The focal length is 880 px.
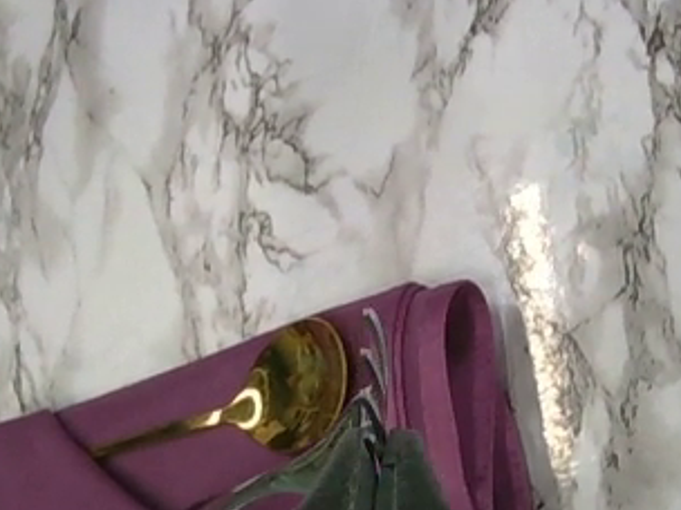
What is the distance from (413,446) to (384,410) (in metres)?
0.10

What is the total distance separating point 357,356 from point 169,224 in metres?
0.12

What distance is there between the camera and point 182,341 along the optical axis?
1.083ft

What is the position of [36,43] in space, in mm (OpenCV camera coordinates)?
(-138, -96, 426)

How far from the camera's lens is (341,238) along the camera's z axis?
299 mm

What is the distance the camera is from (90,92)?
39.5cm

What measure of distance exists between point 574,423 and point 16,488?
0.698 ft

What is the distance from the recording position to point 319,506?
10.7cm

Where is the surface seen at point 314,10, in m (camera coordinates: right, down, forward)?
(-0.009, -0.089, 0.331)

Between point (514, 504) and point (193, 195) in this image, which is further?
point (193, 195)

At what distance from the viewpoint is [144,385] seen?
32.1cm

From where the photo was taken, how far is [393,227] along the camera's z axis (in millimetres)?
288

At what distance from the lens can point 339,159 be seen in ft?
1.01

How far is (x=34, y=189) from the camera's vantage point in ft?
1.32

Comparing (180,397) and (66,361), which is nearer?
(180,397)

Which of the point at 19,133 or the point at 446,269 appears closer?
the point at 446,269

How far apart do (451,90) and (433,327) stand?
3.55 inches
